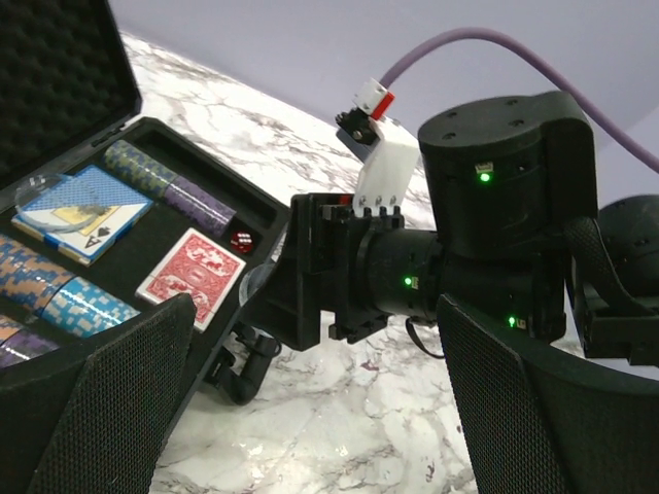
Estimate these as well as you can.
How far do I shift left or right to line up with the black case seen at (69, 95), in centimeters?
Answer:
Left 25.3 cm
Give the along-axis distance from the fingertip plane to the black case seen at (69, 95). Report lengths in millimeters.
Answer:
290 mm
